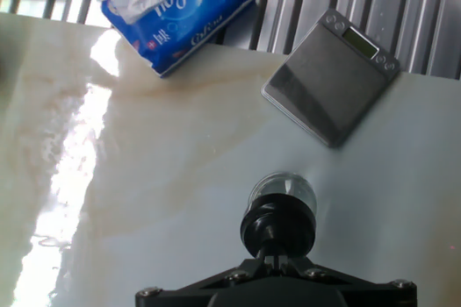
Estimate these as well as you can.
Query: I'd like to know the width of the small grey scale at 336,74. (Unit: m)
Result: Looks like 0.104 m.
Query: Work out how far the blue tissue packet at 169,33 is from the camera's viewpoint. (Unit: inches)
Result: Approximately 16.2 in.
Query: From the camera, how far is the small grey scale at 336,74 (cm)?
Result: Around 43.9 cm.
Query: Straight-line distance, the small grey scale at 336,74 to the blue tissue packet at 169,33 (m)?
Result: The distance is about 0.183 m.
